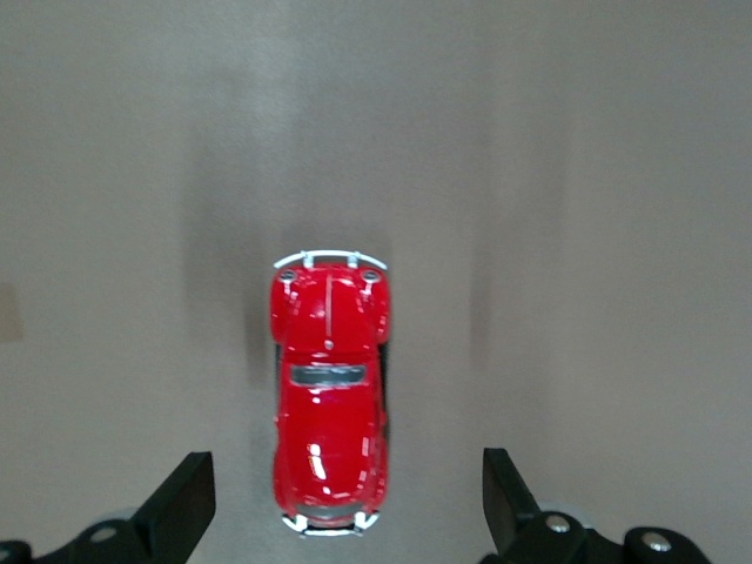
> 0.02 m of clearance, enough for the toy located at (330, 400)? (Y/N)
N
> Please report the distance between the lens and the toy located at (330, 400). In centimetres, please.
16.2 cm
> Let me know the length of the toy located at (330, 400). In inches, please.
4.5 in
